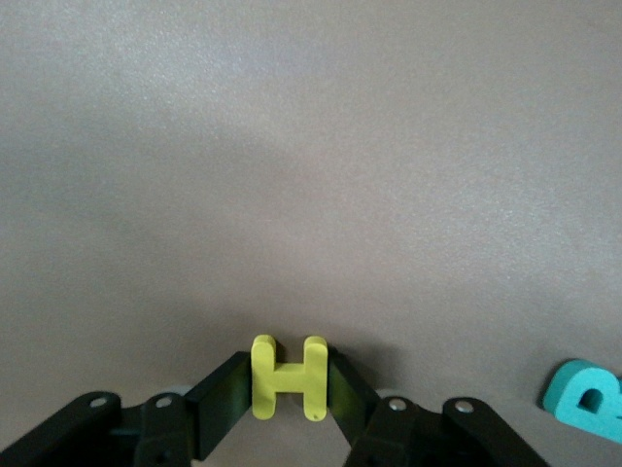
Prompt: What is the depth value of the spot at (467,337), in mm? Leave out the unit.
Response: 148

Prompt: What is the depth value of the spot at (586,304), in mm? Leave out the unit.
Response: 146

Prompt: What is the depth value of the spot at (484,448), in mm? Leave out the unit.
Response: 89

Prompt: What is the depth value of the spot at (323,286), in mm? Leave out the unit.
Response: 147

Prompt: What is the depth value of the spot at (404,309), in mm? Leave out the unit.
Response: 147

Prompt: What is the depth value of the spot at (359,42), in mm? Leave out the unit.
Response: 137

